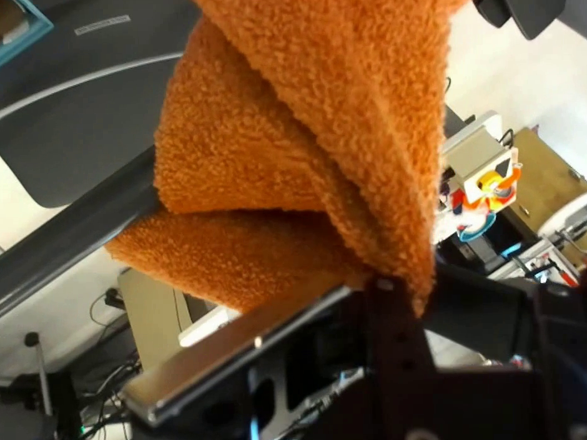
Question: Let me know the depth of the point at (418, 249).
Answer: 0.13 metres.

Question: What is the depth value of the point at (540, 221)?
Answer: 2.23 metres.

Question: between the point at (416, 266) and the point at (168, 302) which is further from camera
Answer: The point at (168, 302).

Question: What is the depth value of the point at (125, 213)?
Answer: 0.19 metres.

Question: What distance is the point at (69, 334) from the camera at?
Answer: 1.78 metres.

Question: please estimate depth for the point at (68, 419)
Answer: 1.76 metres.

